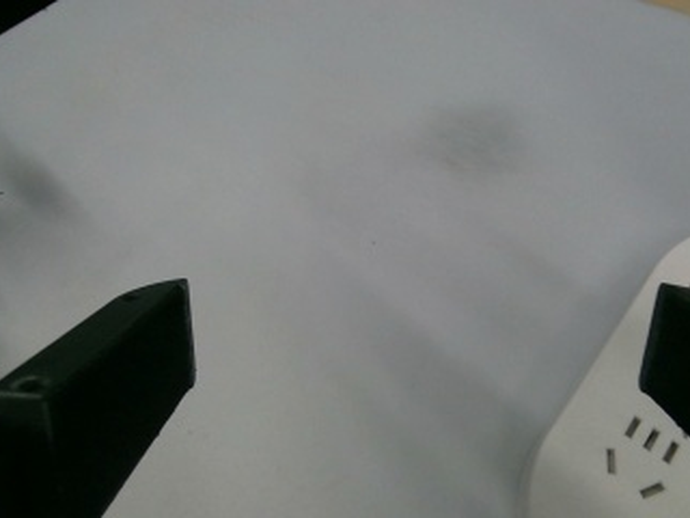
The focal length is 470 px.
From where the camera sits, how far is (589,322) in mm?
206

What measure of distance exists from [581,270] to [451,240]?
64 mm

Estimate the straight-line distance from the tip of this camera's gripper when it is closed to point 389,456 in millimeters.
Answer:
116

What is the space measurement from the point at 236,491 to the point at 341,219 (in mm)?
143

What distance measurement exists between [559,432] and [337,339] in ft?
0.35

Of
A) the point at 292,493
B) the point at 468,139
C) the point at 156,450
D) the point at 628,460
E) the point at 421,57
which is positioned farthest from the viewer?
the point at 421,57

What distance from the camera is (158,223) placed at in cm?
29.0

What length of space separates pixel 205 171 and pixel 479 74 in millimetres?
186

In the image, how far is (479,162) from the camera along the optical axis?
26.3 cm

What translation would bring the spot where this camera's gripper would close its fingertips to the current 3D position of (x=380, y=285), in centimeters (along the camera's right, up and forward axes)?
(0.4, -0.7, 12.6)

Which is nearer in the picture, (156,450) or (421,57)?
(156,450)

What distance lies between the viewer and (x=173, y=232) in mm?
284

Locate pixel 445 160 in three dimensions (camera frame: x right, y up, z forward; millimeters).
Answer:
(58, 57, 268)

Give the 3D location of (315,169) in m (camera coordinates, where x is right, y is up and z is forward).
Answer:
(-0.017, 0.054, 0.285)

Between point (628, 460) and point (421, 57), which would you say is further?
point (421, 57)

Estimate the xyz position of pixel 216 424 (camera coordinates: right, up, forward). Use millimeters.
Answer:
(-59, -77, 221)

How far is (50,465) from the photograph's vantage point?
5.8 centimetres

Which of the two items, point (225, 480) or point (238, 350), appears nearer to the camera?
point (225, 480)

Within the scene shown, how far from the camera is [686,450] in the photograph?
149mm

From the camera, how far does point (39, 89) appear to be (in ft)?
1.26

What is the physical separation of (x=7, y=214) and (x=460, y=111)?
30.3 centimetres

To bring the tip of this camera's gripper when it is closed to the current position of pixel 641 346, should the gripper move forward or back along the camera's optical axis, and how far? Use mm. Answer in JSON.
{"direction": "forward", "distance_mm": 57}

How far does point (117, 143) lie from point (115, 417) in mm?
311

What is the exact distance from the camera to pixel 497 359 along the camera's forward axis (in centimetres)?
20.8

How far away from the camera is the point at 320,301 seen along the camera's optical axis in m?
0.24

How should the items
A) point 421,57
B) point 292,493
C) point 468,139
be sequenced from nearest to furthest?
point 292,493
point 468,139
point 421,57

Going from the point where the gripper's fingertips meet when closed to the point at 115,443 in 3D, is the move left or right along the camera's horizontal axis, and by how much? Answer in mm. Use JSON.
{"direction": "left", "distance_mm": 47}
